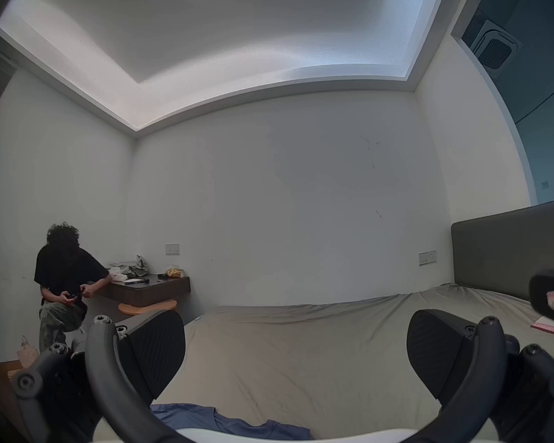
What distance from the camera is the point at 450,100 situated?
36.29 inches

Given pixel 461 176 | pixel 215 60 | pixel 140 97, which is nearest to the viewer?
pixel 461 176

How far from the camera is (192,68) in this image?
1480mm

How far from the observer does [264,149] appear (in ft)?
5.283

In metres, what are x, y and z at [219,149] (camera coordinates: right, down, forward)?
(-0.537, -0.656, 1.704)

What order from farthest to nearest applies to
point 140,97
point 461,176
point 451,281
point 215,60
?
point 140,97 → point 215,60 → point 451,281 → point 461,176

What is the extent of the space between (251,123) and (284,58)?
2.523 ft

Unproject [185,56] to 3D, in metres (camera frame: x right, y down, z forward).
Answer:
(-0.924, -1.537, 1.314)

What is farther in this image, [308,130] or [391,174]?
[308,130]

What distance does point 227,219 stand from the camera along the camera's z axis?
5.273 ft

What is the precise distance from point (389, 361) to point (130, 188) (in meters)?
2.702

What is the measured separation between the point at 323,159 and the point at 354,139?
335 mm

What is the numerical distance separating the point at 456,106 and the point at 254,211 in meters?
1.822

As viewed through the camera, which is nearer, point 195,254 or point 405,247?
point 405,247

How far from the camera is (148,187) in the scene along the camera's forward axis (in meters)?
1.851

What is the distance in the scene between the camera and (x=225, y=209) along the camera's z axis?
5.317 feet

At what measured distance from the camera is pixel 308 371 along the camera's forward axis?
59.5cm

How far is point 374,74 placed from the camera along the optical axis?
1.399 metres

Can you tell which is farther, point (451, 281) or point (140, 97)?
point (140, 97)

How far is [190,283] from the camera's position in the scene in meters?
1.626

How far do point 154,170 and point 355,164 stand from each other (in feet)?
6.573

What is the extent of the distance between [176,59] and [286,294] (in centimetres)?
236.0

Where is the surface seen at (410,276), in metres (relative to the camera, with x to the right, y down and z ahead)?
(1.025, 0.437, 1.260)
